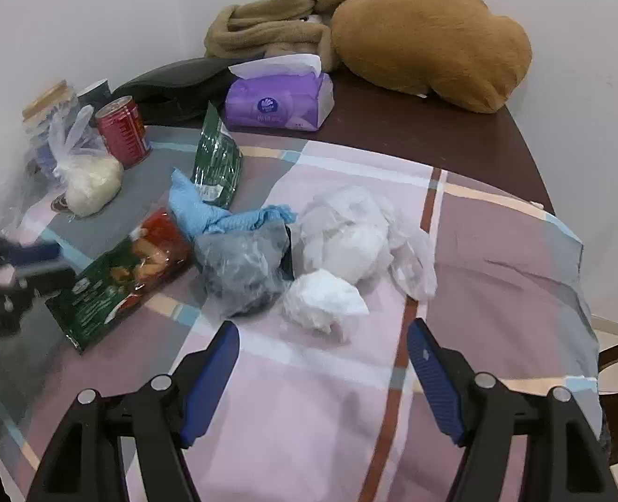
Prompt: Which is closer to where the photo was taken from, the checked tablecloth seen at (493,250) or the spot at (355,408)?
Response: spot at (355,408)

Prompt: Depth estimate for the crumpled white tissue seen at (323,304), please. Measure in centimetres. Number only.
Response: 15.9

Prompt: What's the depth of the purple tissue box seen at (278,103) in this frame? Measure in centimetres. Number only.
Response: 33.0

Prompt: What's nearer the camera in this picture, the spot at (180,250) or the spot at (352,151)?
Response: spot at (180,250)

Prompt: Give the depth of the spot at (214,141) relative to the camera. Measure in centimetres. Number only.
Response: 26.2

Prompt: Camera distance of the spot at (506,106)? Measure in centimetres. Number only.
Response: 47.6

Prompt: Assess if the spot at (289,350) is at a larger distance from the camera than the spot at (377,29).
Response: no

